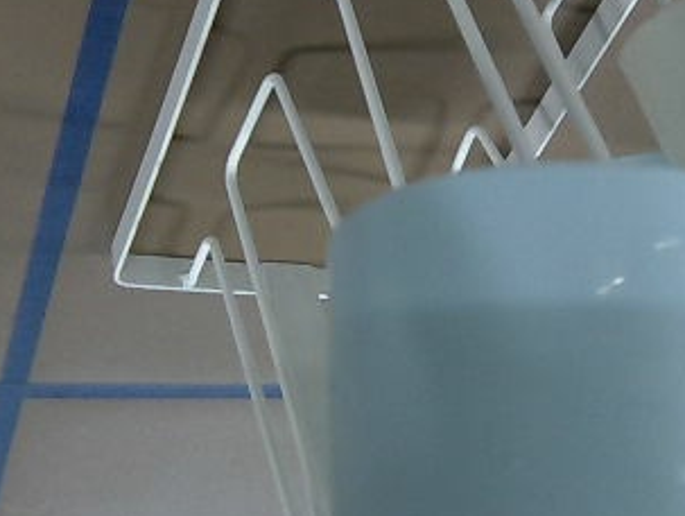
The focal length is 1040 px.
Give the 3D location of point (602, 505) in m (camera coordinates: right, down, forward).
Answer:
(0.027, 0.026, 0.111)

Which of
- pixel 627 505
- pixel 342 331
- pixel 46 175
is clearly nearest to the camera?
pixel 627 505

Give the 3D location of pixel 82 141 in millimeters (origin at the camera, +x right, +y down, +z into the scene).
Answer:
(-81, -37, 340)

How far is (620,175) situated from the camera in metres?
0.11

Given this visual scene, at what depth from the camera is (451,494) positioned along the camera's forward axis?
0.383 ft

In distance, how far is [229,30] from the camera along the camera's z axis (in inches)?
12.40

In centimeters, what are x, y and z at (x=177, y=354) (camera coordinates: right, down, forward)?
(-6.4, 3.7, 43.4)

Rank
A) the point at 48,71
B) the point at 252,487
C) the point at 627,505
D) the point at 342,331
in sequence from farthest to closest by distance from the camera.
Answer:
the point at 252,487 > the point at 48,71 > the point at 342,331 > the point at 627,505

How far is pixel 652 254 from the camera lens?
0.11 meters

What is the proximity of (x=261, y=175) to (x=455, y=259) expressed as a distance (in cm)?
25.3

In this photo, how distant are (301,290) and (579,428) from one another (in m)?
0.29

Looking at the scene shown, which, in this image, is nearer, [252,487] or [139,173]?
[139,173]

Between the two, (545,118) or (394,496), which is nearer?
(394,496)

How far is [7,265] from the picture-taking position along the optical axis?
37.7 centimetres

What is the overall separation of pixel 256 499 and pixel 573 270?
445 millimetres

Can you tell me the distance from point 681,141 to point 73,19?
0.18m

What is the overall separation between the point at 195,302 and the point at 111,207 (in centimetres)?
6.2

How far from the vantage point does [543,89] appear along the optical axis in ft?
1.17

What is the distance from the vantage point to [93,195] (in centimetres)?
35.9

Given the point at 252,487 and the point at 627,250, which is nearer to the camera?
the point at 627,250

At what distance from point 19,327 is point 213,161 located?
0.10 meters

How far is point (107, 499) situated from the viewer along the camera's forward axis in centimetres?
50.5

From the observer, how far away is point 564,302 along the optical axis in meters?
0.11
